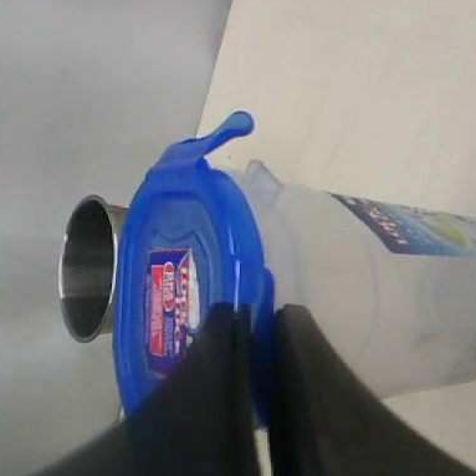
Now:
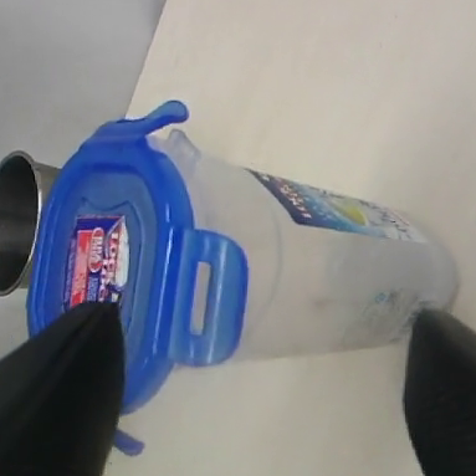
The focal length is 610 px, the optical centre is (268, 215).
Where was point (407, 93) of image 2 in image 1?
out of view
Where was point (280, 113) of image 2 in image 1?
[351, 128]
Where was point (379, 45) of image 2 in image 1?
[456, 44]
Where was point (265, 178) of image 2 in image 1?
[350, 202]
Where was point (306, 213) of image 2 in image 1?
[401, 239]
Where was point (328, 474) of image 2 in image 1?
out of view
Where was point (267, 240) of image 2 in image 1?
[361, 273]
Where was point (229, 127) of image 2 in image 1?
[298, 147]
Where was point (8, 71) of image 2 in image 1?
[75, 113]
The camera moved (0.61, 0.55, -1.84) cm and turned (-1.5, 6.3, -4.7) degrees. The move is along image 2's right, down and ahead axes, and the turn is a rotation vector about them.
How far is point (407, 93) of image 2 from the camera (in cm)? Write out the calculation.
In image 1: out of view, so can't triangulate
Estimated depth ≈ 31.8 cm
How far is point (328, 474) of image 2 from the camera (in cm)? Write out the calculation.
In image 1: out of view, so can't triangulate
Estimated depth ≈ 33.2 cm
